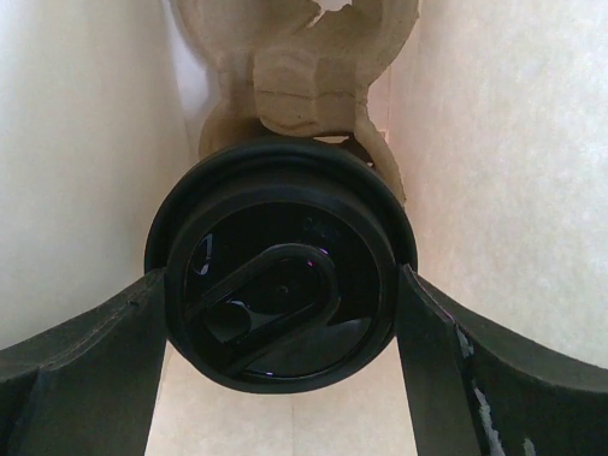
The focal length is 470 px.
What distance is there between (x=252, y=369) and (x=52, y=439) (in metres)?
0.08

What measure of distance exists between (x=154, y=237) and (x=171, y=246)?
0.036 feet

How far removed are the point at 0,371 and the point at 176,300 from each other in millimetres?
70

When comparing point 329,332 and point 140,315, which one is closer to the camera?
point 140,315

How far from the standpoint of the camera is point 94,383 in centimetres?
8.8

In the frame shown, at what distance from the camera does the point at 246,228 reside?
138 millimetres

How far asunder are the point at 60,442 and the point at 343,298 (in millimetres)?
88

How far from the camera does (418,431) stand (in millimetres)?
124

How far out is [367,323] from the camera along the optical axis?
0.487 feet

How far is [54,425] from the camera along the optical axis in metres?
0.07

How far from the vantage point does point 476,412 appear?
0.284 feet

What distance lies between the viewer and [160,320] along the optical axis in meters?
0.13

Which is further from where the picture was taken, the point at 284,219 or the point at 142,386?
the point at 284,219

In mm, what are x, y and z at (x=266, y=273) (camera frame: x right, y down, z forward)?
(-11, 14, 142)

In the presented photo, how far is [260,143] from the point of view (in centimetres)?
14.0

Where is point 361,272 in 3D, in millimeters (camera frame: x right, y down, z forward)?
(17, 13, 143)
